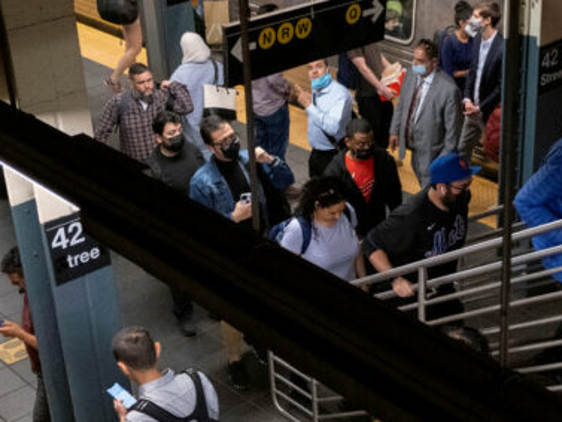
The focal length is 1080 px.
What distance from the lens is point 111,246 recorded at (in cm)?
278

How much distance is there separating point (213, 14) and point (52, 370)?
20.8ft

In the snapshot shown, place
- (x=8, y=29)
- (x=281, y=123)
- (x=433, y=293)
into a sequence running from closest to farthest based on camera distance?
1. (x=8, y=29)
2. (x=433, y=293)
3. (x=281, y=123)

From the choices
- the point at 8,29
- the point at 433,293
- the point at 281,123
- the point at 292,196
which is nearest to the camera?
the point at 8,29

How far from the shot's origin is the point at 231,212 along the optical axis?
7467 millimetres

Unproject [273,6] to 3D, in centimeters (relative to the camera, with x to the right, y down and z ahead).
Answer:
(-6, -165, 872)

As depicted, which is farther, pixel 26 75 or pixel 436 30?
pixel 436 30

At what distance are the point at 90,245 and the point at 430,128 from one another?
11.6 feet

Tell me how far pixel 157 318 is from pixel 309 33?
10.4 ft

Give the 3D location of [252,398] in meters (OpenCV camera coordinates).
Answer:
(-0.20, 1.37, 7.98)

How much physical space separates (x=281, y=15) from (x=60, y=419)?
9.91 ft

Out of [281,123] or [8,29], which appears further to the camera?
[281,123]

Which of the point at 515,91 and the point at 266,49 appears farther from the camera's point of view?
the point at 266,49

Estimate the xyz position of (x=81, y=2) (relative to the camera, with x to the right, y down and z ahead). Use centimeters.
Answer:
(-308, -323, 1695)

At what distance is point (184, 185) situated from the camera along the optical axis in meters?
8.08

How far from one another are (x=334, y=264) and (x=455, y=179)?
0.92 m

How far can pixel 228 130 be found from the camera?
7.36m

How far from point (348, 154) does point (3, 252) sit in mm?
4050

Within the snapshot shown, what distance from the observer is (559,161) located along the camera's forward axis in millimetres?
5649

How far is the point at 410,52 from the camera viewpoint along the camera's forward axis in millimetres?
11137

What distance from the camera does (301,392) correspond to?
289 inches

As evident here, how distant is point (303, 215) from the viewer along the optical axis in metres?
6.60

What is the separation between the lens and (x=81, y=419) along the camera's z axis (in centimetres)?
709
